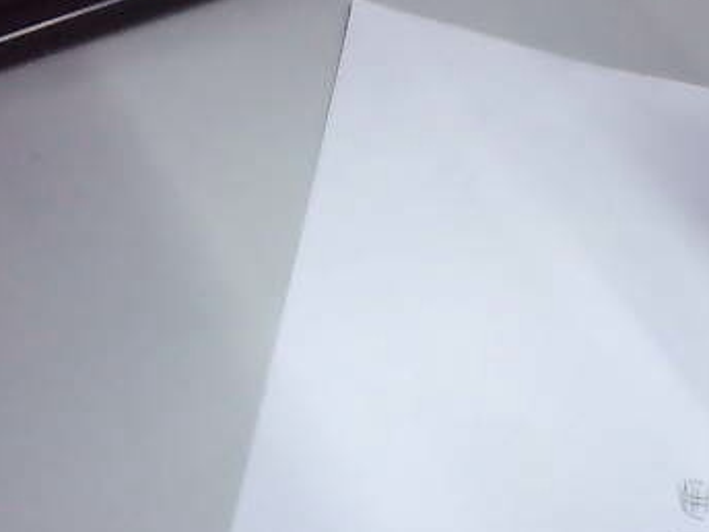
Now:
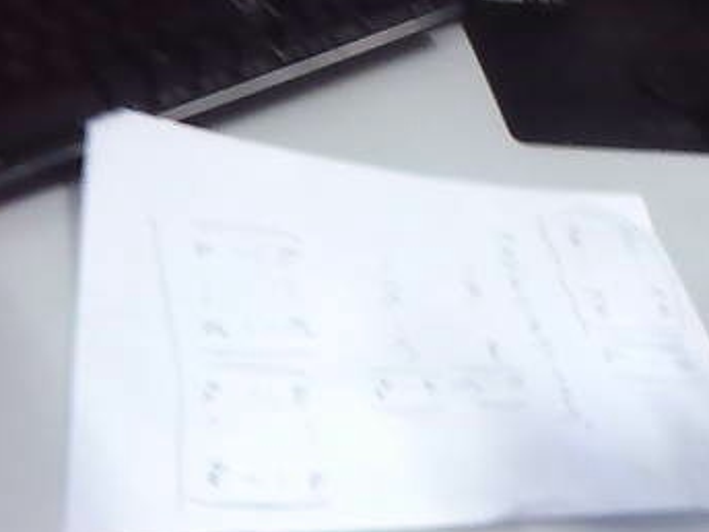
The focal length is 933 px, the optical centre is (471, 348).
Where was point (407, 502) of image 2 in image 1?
[545, 374]
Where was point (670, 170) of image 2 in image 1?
out of view
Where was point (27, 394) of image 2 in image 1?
[155, 234]
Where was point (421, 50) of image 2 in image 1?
out of view
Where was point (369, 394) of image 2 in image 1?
[508, 257]
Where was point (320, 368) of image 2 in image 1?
[456, 225]
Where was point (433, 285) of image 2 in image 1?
[579, 142]
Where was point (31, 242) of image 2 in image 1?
[157, 71]
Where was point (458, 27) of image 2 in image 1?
out of view
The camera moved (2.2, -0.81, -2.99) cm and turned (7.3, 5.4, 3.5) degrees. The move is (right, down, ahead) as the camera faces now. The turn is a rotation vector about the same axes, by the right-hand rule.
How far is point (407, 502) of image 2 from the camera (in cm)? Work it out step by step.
In image 1: (545, 374)
Lens distortion: small
With the camera's turn undone = (545, 374) rotated by (-7.3, -5.4, -3.5) degrees = (462, 492)
Disparity in x = 462 - 407 = 55 px
Pixels from centre = 462 - 471 = -9 px
Depth = (focal length · move right - pixels from centre · move ahead) / disparity = (933 · 2.2 - (-9) · (-2.99)) / 55 = (2052.6 - 26.91) / 55 = 2025.69 / 55 = 36.8 cm
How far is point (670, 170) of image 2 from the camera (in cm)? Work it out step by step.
In image 1: out of view, so can't triangulate
Depth by eye ≈ 57.1 cm
